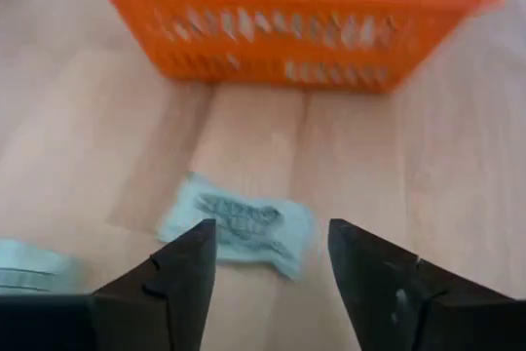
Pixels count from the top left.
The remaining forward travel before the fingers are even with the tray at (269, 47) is 2.3 inches.
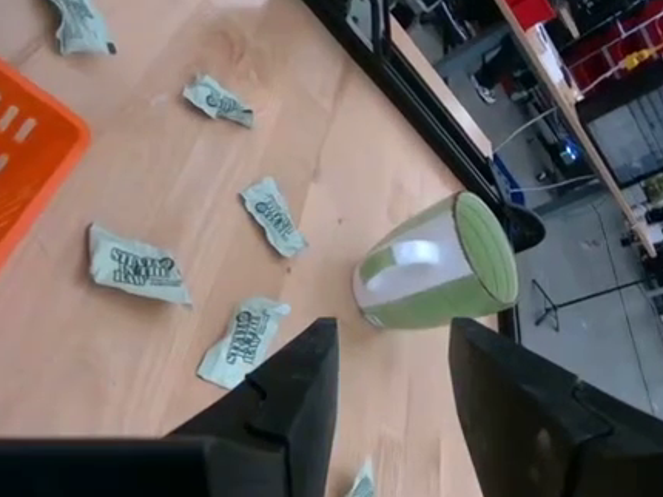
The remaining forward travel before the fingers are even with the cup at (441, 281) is 8.0 inches.
